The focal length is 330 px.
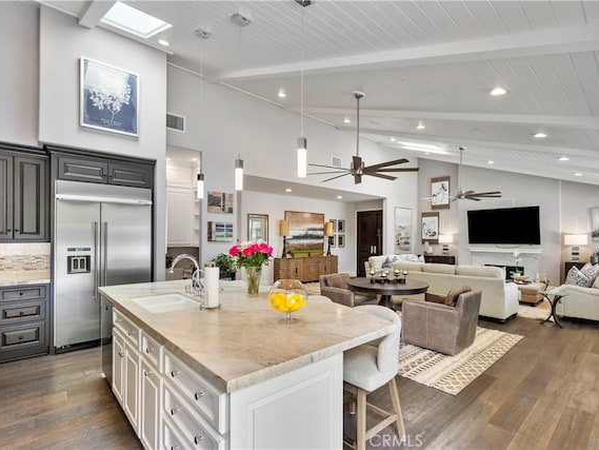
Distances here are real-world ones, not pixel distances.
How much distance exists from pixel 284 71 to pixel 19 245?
393cm

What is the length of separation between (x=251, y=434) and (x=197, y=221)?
17.4ft

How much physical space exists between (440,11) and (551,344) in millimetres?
4231

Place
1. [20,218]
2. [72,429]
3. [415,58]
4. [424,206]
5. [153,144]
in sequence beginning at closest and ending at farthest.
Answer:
[72,429] < [415,58] < [20,218] < [153,144] < [424,206]

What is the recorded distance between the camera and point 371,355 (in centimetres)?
210

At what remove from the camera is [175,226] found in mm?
6219

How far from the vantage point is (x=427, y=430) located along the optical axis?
240cm

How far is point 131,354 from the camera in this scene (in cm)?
231

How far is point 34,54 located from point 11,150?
1.13m

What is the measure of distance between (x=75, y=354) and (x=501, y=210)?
10157 mm

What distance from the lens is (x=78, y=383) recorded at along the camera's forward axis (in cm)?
318

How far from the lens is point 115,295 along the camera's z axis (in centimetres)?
275

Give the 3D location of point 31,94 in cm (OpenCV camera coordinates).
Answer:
(-305, -148, 388)

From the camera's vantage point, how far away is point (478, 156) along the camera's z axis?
8267 millimetres

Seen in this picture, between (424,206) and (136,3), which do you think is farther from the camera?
(424,206)

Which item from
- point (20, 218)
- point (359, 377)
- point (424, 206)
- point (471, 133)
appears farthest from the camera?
point (424, 206)

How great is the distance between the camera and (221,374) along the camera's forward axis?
1.22 metres

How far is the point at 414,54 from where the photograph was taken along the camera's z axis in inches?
131

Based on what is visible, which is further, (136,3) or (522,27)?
(136,3)

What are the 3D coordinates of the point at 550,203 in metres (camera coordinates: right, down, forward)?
(6.62, -0.55, 8.61)

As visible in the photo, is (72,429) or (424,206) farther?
(424,206)

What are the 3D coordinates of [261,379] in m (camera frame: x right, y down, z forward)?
(-0.14, 0.59, 1.27)

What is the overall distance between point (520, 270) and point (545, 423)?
7606 millimetres
